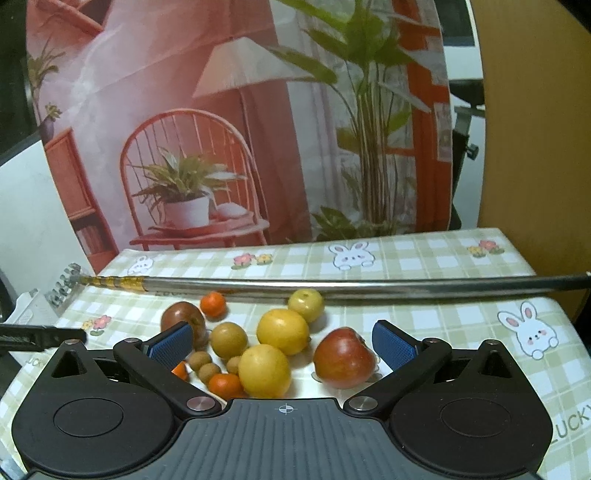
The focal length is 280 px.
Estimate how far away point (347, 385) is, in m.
0.241
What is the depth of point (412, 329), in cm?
30.9
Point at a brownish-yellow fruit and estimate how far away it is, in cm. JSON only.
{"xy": [228, 340], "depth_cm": 30.9}
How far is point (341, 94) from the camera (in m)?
0.534
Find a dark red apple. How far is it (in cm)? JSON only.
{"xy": [343, 360], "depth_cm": 23.9}
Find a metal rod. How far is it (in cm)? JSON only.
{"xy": [438, 289], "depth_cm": 32.8}
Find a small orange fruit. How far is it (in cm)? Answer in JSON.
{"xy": [212, 304], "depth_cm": 38.9}
